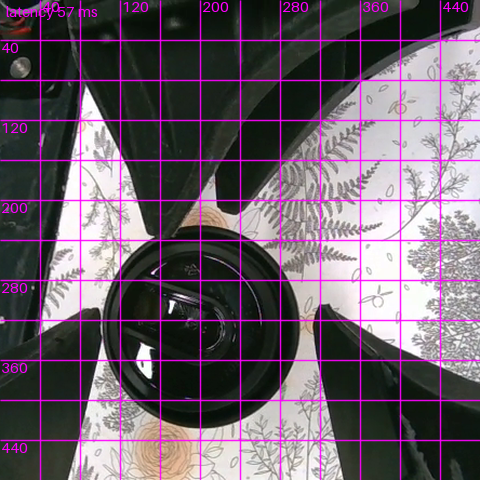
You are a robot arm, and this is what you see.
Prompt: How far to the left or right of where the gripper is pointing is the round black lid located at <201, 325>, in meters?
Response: 0.003 left

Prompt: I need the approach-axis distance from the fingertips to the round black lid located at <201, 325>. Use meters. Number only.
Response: 0.013

